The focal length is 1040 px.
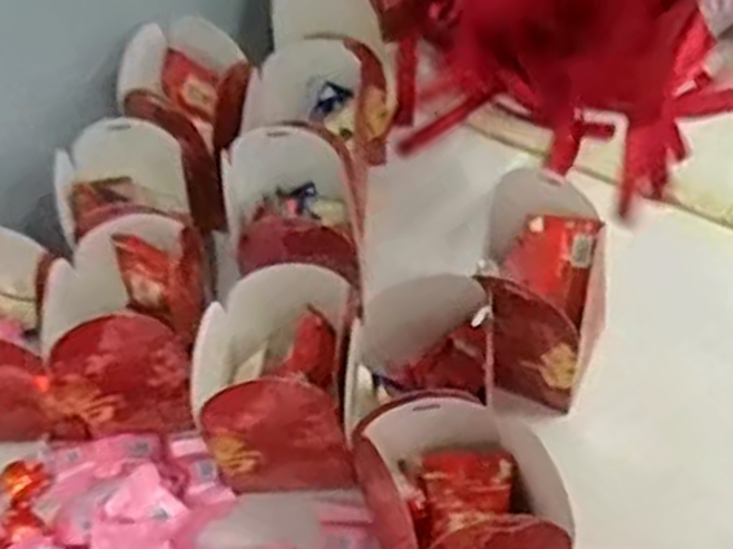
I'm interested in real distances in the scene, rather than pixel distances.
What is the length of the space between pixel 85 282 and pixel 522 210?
264mm

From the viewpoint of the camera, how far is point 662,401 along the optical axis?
2.102ft

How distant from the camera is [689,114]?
2.617 feet

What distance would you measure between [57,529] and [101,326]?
0.425 ft

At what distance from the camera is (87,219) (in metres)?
0.646

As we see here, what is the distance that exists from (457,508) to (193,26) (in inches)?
14.84

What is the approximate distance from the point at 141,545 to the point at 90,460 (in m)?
0.076

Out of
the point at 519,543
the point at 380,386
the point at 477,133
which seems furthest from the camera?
the point at 477,133

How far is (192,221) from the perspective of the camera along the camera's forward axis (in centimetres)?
61.1

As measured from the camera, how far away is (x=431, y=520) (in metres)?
0.536

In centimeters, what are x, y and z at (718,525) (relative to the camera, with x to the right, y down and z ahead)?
(20.2, 14.4, 59.3)

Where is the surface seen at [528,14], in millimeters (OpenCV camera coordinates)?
(123, -197, 785)

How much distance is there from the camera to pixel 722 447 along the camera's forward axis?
62.0cm

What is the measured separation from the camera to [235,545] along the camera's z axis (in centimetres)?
60.3

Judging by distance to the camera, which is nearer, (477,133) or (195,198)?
(195,198)

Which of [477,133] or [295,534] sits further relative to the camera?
[477,133]

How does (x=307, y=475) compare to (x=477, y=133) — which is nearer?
(x=307, y=475)

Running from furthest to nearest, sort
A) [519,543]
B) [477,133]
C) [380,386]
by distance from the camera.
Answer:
[477,133] → [380,386] → [519,543]

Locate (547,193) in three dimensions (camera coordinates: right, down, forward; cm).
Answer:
(10.5, -4.7, 60.4)

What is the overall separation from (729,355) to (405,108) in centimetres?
31.6

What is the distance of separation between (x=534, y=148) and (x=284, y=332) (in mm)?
265

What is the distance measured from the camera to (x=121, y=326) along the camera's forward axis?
56.7 cm

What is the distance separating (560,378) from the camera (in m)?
0.603
